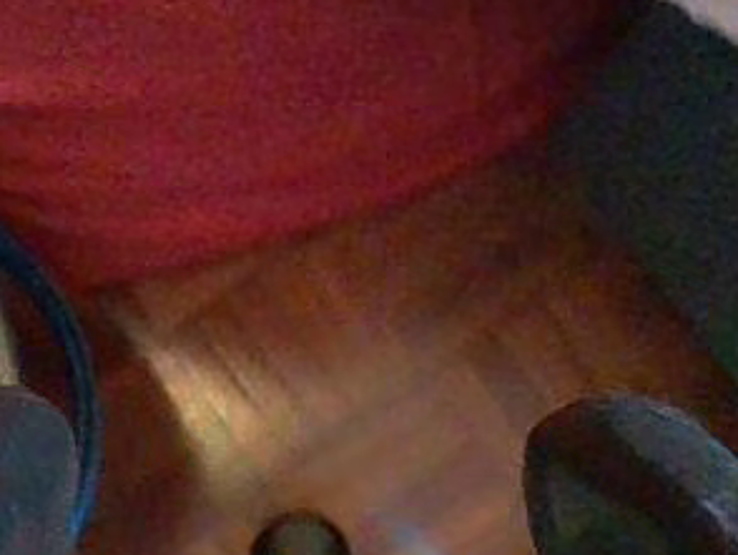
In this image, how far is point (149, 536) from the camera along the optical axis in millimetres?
622

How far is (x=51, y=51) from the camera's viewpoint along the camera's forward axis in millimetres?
379

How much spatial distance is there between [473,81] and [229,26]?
0.165 meters

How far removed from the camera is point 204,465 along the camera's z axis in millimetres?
635

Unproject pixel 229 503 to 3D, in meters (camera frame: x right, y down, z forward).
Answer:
(-0.091, 0.146, 0.632)

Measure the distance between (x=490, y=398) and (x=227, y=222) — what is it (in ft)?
0.697

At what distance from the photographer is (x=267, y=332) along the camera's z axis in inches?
25.83

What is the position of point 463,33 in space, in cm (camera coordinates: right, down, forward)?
(4.1, -11.2, 49.2)

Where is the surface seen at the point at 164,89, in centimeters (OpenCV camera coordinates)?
(-8.9, -8.0, 43.1)

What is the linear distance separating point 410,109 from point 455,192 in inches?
6.15

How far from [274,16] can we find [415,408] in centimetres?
31.3

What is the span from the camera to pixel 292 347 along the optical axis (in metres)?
0.656

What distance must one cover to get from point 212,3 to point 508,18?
16.3 centimetres

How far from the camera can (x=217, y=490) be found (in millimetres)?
633

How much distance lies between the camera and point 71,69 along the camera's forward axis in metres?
0.394

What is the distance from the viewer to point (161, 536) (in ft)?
2.044

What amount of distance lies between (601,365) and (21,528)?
24.63 inches

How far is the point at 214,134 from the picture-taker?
48.1 cm
